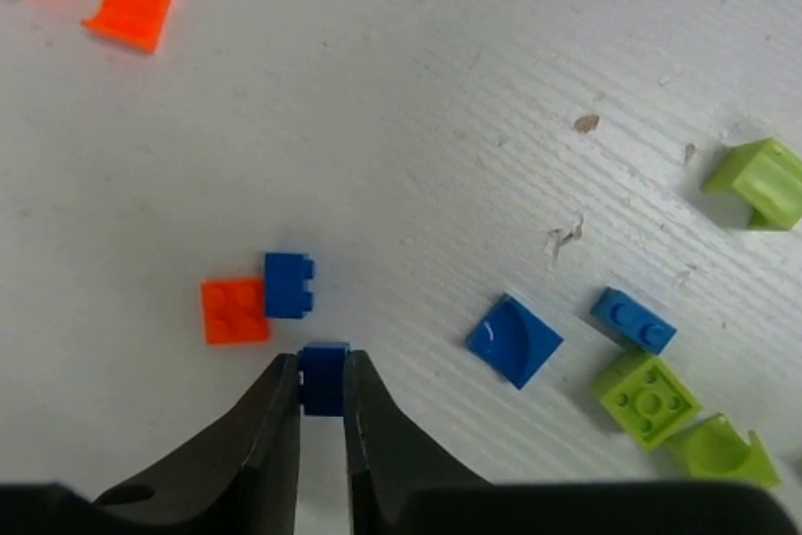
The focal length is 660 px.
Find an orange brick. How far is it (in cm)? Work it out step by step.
Pixel: (234, 302)
Edges: (232, 280), (238, 342)
Size in pixels = sqrt((238 - 232)^2 + (342 - 280)^2) = 62 px
Actual size: about 1.5 cm
Depth = focal length * actual size / size in pixels = 660 * 1.5 / 62 = 16.0 cm
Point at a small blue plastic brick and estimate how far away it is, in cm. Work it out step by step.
Pixel: (512, 339)
Edges: (483, 317), (541, 365)
Size in pixels = sqrt((541 - 483)^2 + (365 - 317)^2) = 75 px
Actual size: about 1.7 cm
Depth = focal length * actual size / size in pixels = 660 * 1.7 / 75 = 15.0 cm
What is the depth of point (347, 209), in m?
0.162
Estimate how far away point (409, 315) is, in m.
0.163
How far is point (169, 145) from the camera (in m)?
0.166
